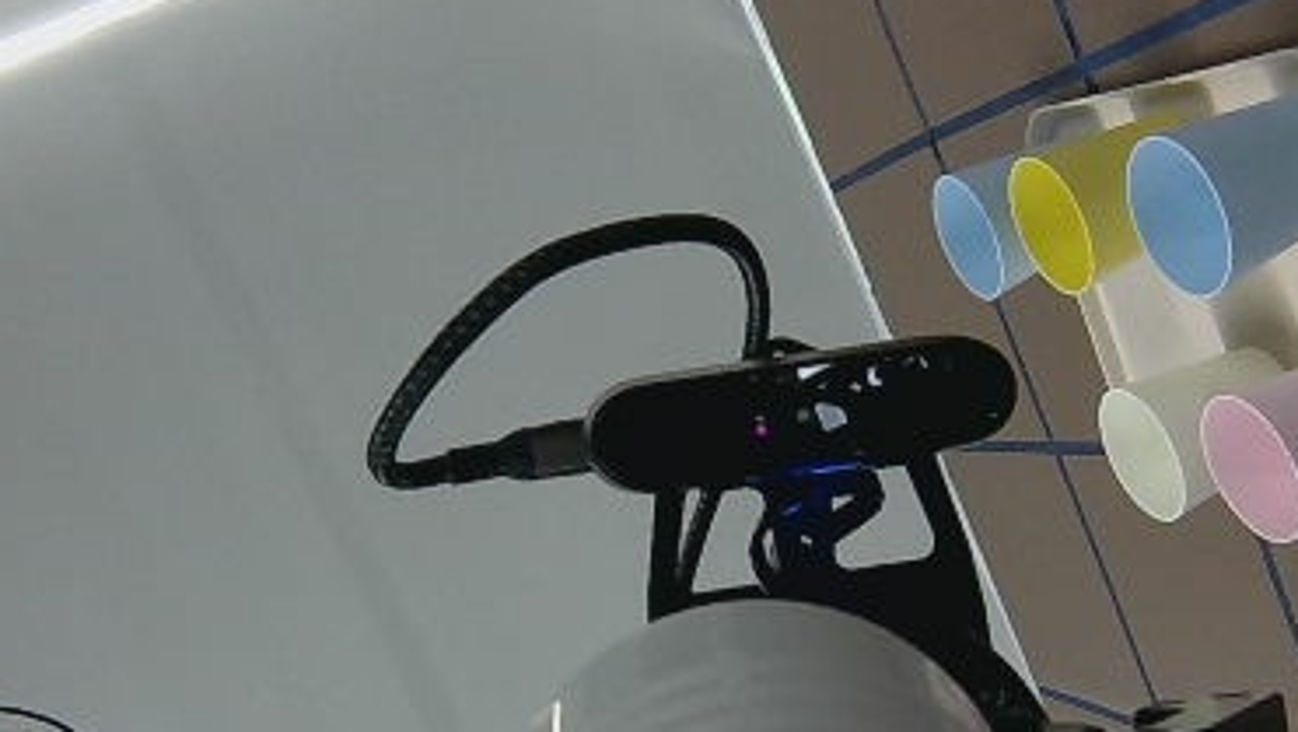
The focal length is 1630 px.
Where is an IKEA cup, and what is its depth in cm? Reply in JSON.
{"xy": [1065, 190], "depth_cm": 81.8}
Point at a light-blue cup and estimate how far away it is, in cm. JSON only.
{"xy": [1222, 190], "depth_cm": 69.3}
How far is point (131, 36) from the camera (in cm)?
173.7
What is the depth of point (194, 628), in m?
1.851
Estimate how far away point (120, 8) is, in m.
1.735
